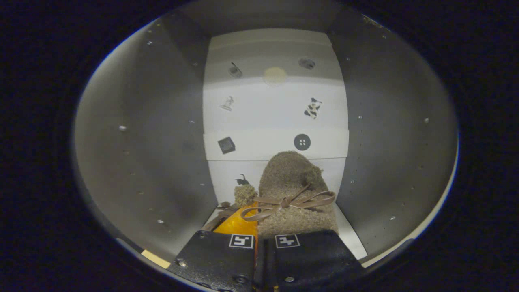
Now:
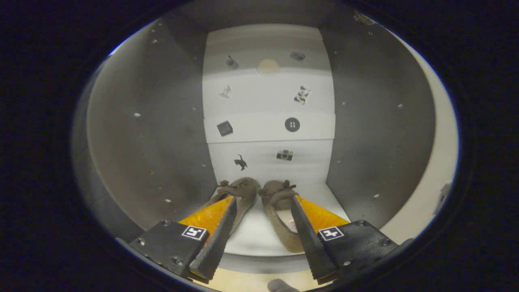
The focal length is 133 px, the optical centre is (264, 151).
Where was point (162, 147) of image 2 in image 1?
[154, 165]
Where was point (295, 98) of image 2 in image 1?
[305, 111]
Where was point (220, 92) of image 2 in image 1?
[222, 103]
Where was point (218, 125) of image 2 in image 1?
[219, 141]
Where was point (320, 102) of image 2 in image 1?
[332, 116]
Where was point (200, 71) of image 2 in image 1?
[201, 80]
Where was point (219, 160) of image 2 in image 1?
[221, 179]
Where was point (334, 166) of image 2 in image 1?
[346, 187]
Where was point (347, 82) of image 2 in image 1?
[362, 93]
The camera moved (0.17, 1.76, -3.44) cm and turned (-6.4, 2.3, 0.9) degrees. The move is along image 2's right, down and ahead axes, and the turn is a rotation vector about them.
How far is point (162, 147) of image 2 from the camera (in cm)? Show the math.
In image 1: (154, 165)
Lens distortion: too large to triangulate
Estimated depth ~ 17.7 cm
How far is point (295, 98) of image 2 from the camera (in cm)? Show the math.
In image 1: (305, 111)
Lens distortion: too large to triangulate
Estimated depth ~ 29.2 cm
